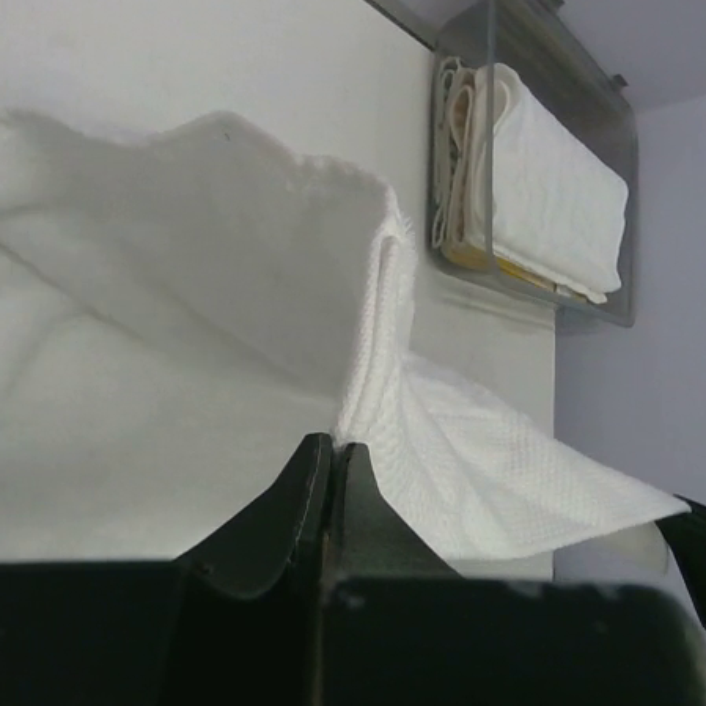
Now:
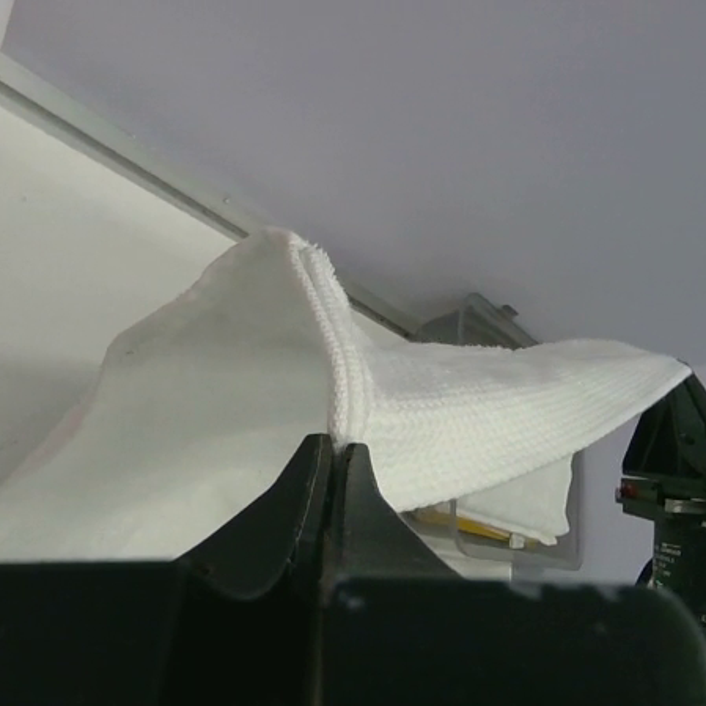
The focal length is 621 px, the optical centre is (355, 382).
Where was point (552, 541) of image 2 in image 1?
[601, 299]
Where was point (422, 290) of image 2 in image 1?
out of view
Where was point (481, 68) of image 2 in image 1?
out of view
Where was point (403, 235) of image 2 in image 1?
out of view
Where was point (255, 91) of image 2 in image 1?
out of view
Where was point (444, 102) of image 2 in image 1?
out of view
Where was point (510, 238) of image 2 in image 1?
out of view
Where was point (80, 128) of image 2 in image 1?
out of view
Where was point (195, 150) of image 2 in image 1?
out of view
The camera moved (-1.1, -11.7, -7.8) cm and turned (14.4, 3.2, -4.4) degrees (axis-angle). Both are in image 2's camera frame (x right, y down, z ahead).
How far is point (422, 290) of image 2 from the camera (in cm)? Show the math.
Match in image 1: out of view, so can't triangulate
Depth ≈ 74.6 cm
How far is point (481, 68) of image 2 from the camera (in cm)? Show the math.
Match in image 1: out of view, so can't triangulate
Depth ≈ 40.0 cm
